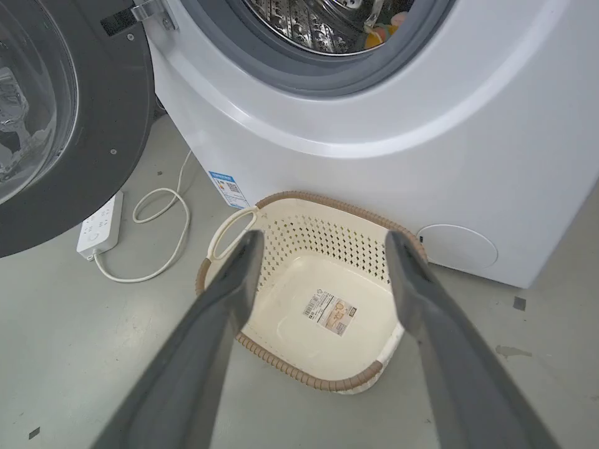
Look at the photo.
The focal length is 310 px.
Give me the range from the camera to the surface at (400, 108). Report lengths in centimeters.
About 33.7 centimeters
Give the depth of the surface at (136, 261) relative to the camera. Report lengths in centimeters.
About 75.3 centimeters
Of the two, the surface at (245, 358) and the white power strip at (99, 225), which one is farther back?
The white power strip at (99, 225)
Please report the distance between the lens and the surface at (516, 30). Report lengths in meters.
About 0.227 meters
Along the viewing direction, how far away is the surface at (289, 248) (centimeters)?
About 60.1 centimeters
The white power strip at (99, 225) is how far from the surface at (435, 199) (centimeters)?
About 84.6 centimeters
